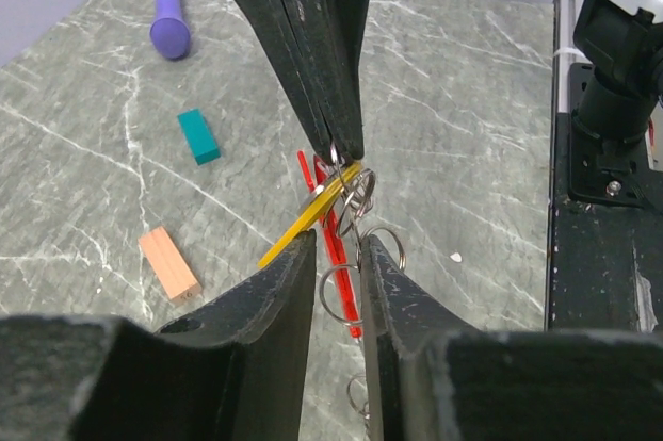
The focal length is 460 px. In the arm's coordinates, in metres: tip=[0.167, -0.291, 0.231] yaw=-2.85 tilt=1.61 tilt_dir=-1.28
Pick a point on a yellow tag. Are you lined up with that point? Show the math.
Yellow tag: at (319, 207)
Where the gripper would land if lowered vertically: (338, 242)
Offset right in the image ≈ -0.003 m
Offset up in the image ≈ 0.000 m
Image right, in the arm's axes = (cos(yaw), sin(yaw)) = (cos(-2.85), sin(-2.85)) = (-0.958, -0.287)
Image up, in the arm's axes = (-sin(yaw), cos(yaw)) = (0.287, -0.958)
Move = offset right × image right + offset up × image up = -0.003 × (-0.958, -0.287) + 0.000 × (0.287, -0.958) = (0.003, 0.001) m
Goal = tip + move = (0.167, -0.291) + (0.003, 0.001) = (0.170, -0.290) m
Length of the move = √(0.003² + 0.001²) = 0.003 m
Lined up (within 0.02 m)? 0.003 < 0.02, so yes
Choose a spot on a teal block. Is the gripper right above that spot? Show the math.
Teal block: at (203, 145)
Where the gripper would land if lowered vertically: (338, 242)
Offset right in the image ≈ -0.172 m
Offset up in the image ≈ 0.264 m
Image right, in the arm's axes = (cos(yaw), sin(yaw)) = (cos(-2.85), sin(-2.85)) = (-0.958, -0.287)
Image up, in the arm's axes = (-sin(yaw), cos(yaw)) = (0.287, -0.958)
Move = offset right × image right + offset up × image up = -0.172 × (-0.958, -0.287) + 0.264 × (0.287, -0.958) = (0.241, -0.204) m
Goal = tip + move = (0.167, -0.291) + (0.241, -0.204) = (0.408, -0.495) m
Length of the move = √(0.241² + (-0.204)²) = 0.316 m
Lined up (within 0.02 m)? 0.316 ≥ 0.02, so no
